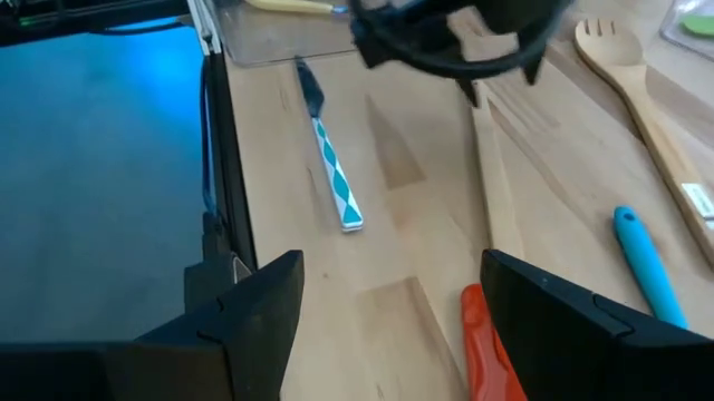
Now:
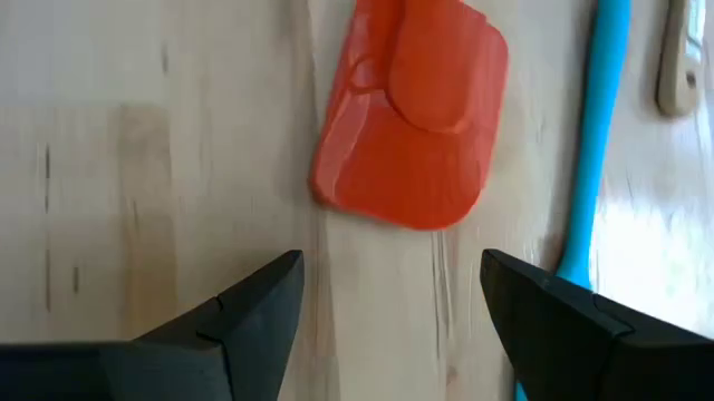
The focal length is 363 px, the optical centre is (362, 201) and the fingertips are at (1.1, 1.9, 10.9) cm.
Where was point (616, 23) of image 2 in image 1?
[635, 238]
